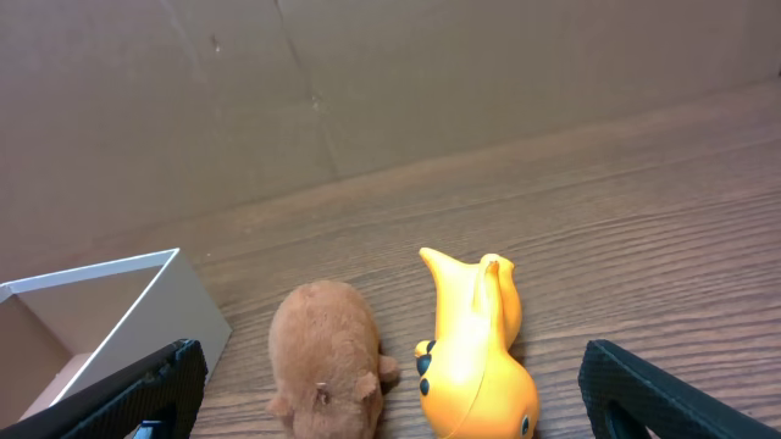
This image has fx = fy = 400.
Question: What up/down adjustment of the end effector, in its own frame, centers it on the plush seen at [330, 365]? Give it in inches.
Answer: 4.1 down

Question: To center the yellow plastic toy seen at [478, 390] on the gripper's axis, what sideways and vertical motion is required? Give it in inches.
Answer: 1.9 to the right, 3.8 down

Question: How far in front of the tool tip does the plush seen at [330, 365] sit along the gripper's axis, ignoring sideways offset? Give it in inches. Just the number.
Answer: 4.1

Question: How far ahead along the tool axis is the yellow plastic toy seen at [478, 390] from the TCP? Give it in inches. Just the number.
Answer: 3.1

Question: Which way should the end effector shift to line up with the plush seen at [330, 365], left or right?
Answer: left

